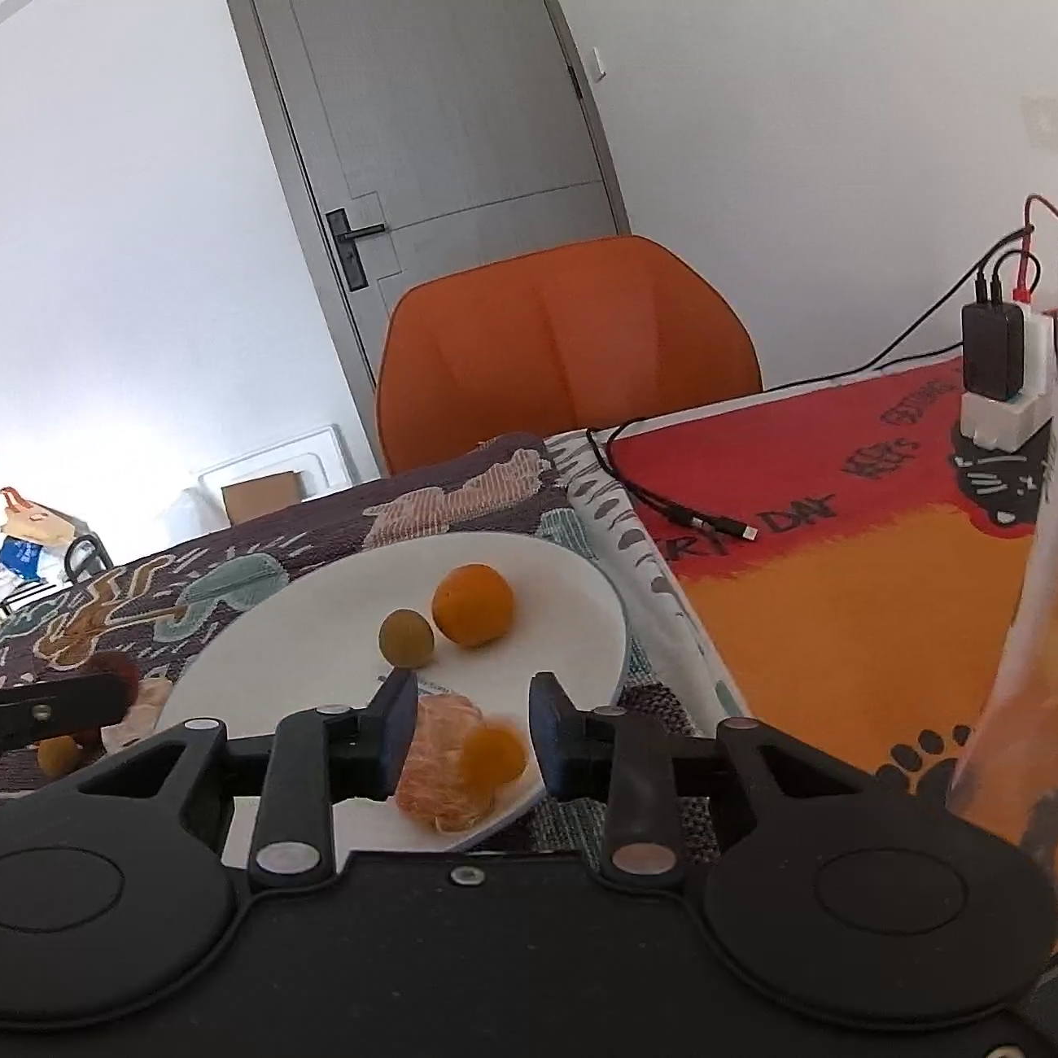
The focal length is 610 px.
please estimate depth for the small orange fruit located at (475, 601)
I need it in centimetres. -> Maybe 26.7 cm.
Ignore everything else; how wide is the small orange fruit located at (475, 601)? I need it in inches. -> Close to 1.4 in.
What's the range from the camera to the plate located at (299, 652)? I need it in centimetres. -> I'd say 29.6 cm.
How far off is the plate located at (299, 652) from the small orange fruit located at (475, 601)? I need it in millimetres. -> Just about 98 mm.
